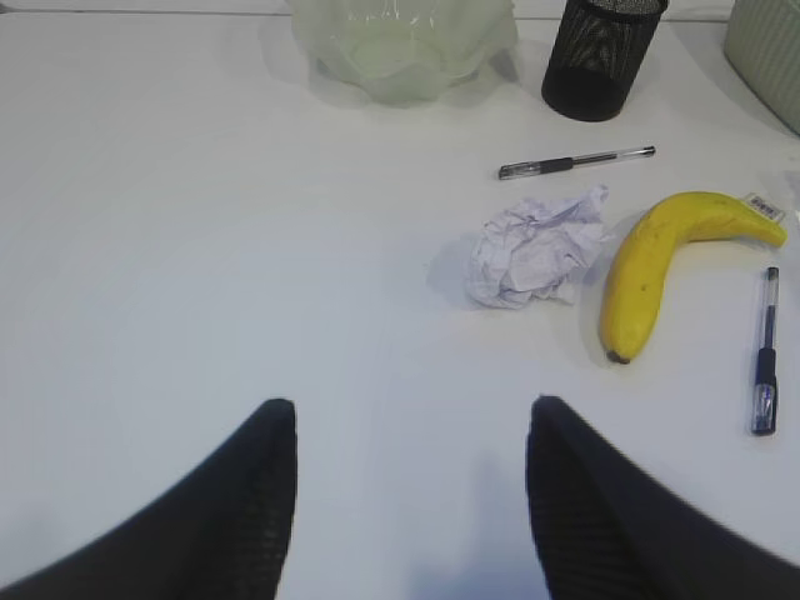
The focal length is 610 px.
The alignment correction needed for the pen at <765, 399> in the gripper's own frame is 22.9cm right and 14.0cm down.
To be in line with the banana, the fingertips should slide 21.1cm right.
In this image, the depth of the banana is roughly 45.6cm.
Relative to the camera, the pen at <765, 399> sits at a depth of 39.5cm.
